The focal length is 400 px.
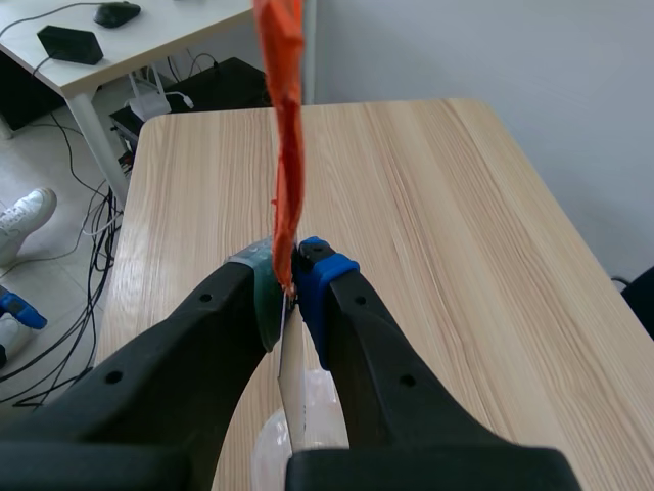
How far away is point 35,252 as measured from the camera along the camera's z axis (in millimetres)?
1364

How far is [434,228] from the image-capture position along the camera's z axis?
1.730 ft

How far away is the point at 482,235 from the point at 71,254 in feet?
4.538

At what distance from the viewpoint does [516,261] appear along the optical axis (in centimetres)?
49.7

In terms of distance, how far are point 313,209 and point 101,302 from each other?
3.253 ft

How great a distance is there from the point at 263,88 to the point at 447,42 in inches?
20.86

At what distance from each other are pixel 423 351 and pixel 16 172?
73.39 inches

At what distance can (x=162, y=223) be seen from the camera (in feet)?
1.700

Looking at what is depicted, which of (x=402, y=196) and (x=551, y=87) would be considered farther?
(x=551, y=87)

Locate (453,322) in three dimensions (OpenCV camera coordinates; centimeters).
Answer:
(13.3, 8.8, 44.5)

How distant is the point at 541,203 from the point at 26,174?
1.869 meters

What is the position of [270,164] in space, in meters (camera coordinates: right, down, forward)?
(-0.094, -0.118, 0.595)

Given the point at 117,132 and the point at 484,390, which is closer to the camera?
the point at 484,390

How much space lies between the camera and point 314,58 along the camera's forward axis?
131.3 cm

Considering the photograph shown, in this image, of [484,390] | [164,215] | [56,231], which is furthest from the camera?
[56,231]

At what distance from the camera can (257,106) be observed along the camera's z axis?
1.160 m

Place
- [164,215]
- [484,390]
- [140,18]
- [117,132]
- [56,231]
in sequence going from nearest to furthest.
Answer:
[484,390] < [164,215] < [140,18] < [117,132] < [56,231]

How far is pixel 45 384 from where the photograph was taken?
1089 mm

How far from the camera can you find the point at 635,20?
2.209 ft

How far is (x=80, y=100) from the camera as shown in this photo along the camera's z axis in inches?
29.18

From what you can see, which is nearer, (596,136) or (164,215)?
(164,215)

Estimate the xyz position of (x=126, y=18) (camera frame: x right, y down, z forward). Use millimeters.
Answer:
(-449, -485, 853)

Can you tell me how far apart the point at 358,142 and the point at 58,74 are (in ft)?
1.891
